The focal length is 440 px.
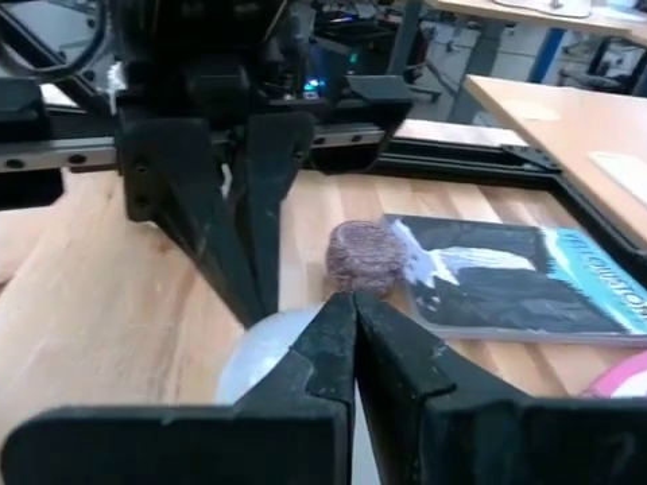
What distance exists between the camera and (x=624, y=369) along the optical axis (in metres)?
0.280

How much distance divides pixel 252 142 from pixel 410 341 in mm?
108

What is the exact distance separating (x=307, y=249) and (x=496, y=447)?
342 millimetres

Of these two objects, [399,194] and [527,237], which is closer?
[527,237]

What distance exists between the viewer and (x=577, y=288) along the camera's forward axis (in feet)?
1.230

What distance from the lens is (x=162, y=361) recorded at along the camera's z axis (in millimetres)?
268

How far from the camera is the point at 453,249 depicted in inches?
15.64

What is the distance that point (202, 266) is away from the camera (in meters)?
0.162

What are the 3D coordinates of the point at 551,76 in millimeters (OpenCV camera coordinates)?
(1779, -1298, 3435)

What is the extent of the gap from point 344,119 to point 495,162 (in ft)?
1.336

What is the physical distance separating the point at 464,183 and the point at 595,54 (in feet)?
13.281

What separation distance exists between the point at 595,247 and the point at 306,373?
1.491 feet

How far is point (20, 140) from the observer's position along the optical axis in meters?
0.144

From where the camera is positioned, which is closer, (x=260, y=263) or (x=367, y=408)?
(x=367, y=408)

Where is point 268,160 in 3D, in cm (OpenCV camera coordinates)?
(-2.1, -3.1, 16.3)

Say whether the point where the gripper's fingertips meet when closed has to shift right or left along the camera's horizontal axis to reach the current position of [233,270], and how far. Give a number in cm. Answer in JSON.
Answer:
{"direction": "left", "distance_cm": 3.8}

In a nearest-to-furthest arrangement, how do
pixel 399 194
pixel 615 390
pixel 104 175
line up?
pixel 615 390
pixel 104 175
pixel 399 194

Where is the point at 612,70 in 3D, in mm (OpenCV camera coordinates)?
(2343, -1394, 3583)

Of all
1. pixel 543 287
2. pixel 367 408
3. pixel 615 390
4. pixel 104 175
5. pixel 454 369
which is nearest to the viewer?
pixel 454 369

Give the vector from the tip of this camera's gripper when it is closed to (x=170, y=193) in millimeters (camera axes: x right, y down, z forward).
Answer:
(-67, -37, 58)

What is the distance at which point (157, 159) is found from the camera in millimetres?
147

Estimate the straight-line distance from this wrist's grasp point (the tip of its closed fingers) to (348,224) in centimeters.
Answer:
24.3

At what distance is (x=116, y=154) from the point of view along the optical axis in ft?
0.529

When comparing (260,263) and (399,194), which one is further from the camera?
(399,194)

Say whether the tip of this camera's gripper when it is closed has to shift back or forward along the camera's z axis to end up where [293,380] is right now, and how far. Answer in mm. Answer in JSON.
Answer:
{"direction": "back", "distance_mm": 47}

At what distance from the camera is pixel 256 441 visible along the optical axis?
0.111 ft

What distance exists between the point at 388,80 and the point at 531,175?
397mm
